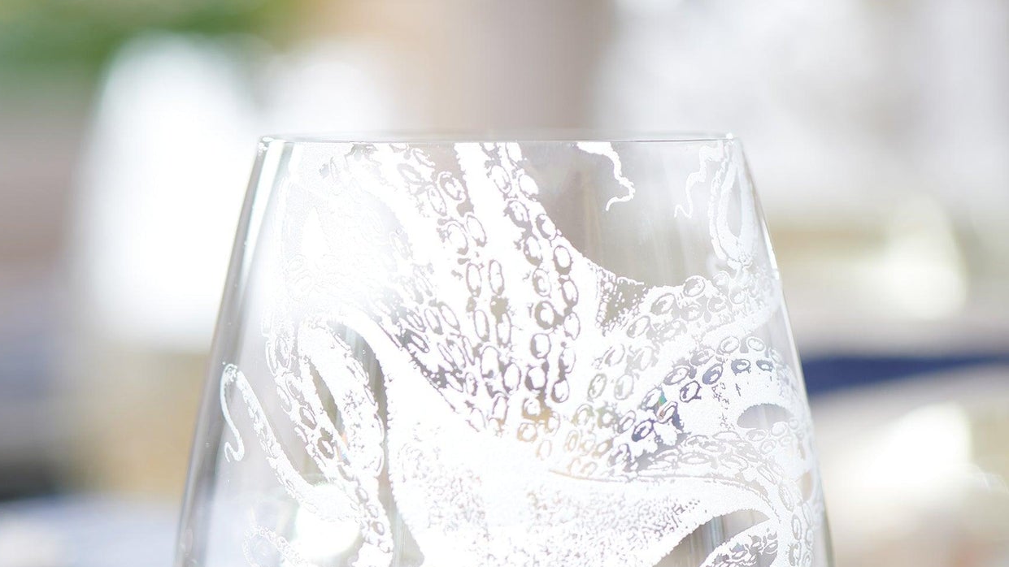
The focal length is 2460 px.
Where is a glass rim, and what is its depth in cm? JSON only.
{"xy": [494, 140], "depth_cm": 32.2}
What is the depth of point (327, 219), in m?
0.327
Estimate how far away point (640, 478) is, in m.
0.316
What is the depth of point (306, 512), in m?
0.325
